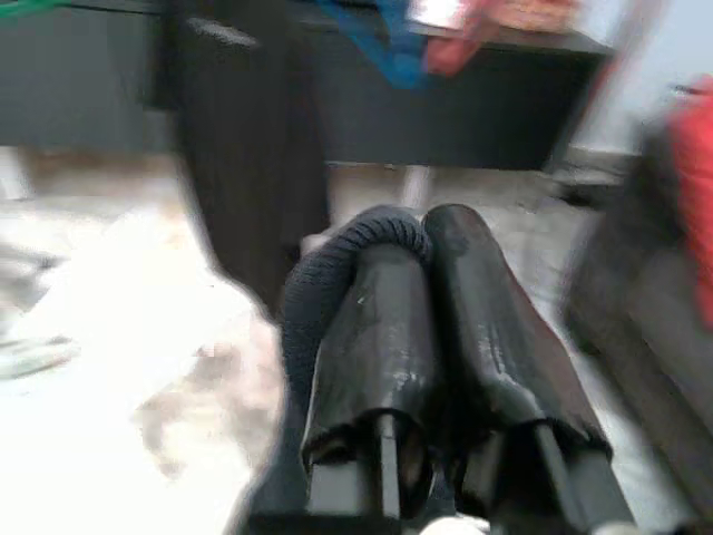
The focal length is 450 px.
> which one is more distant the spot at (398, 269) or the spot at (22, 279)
spot at (22, 279)
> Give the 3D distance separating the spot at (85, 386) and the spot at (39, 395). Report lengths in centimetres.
7.9
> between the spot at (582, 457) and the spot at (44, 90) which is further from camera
spot at (44, 90)
